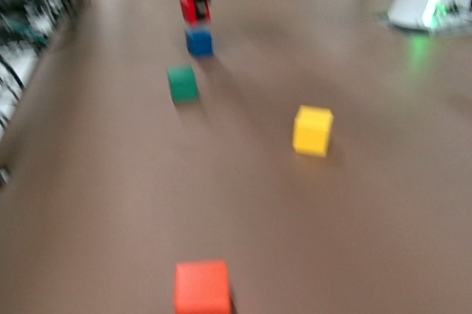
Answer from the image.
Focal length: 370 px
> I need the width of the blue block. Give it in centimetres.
approx. 6.1 centimeters
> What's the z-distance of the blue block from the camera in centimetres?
approx. 88.5 centimeters
